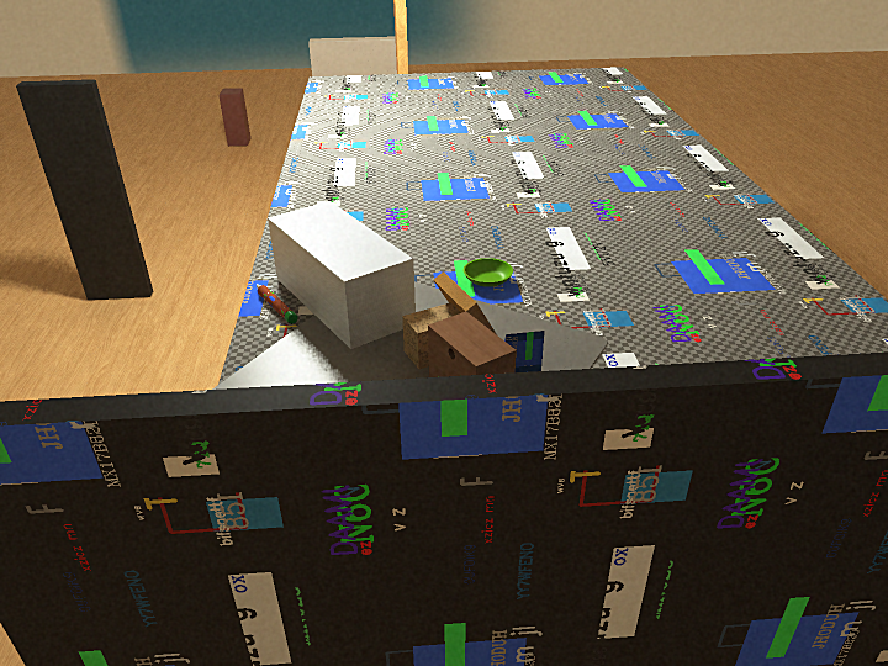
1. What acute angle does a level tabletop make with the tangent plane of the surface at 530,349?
90°
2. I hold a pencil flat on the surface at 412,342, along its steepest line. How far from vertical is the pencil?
0°
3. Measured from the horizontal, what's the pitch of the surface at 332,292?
90°
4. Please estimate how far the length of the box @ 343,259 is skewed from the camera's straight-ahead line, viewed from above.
35°
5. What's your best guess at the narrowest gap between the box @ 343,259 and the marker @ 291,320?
2.7 cm
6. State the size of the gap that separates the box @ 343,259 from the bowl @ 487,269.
12.6 cm
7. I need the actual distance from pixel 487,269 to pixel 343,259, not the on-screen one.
28.1 cm
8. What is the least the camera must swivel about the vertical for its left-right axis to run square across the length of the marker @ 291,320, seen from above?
36°
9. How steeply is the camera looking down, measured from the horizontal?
34°
